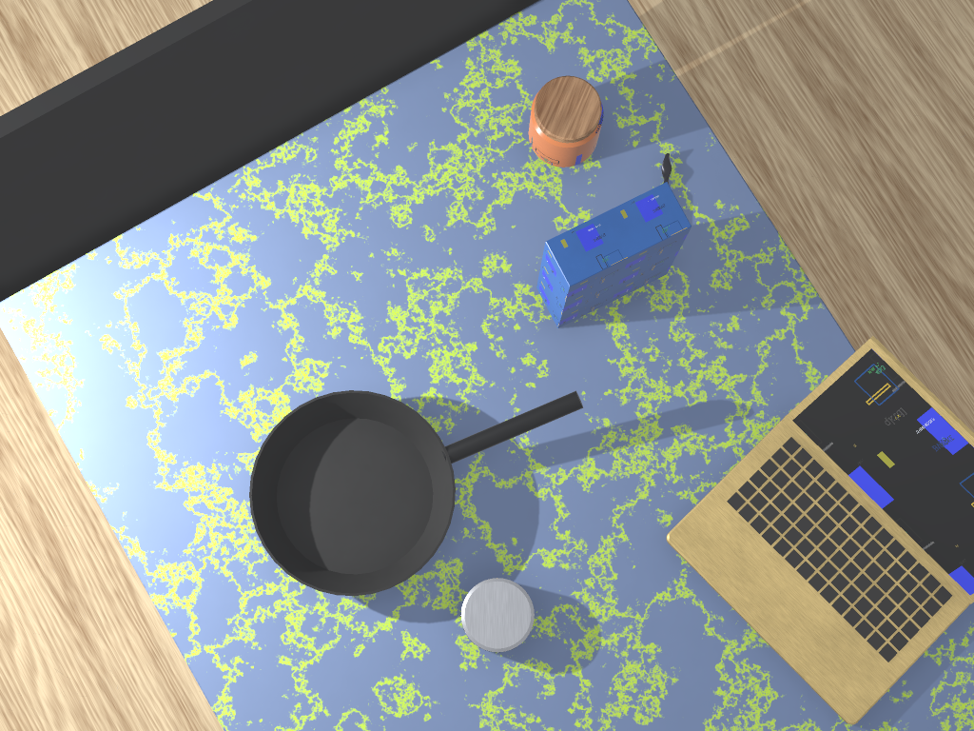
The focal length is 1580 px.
Find the real distance, not the image one, between the pan @ (364, 488) and the laptop @ (846, 530). Give it in feet. Answer in JSON. Answer: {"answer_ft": 1.9}
Let me know the depth of the laptop @ (846, 530). Give it in feet. Answer in JSON. Answer: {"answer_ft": 6.1}
What's the depth of the can @ (497, 615) in this frame? Give it in feet. Answer in JSON. Answer: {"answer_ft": 6.0}
How much distance separates the camera from the jar @ (565, 121)? Give it in feet. Answer in JSON. Answer: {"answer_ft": 6.1}
Need depth of the pan @ (364, 488) from the camera. Give it in feet. Answer in JSON. Answer: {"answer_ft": 6.2}
Can you tell me which is farther away, the spot at pixel (24, 8) or the spot at pixel (308, 569)? Answer in JSON. Answer: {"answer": "spot at pixel (24, 8)"}
What's the distance to the spot at pixel (301, 416) from the camera position? Give it in feet. Answer in JSON. Answer: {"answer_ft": 6.1}
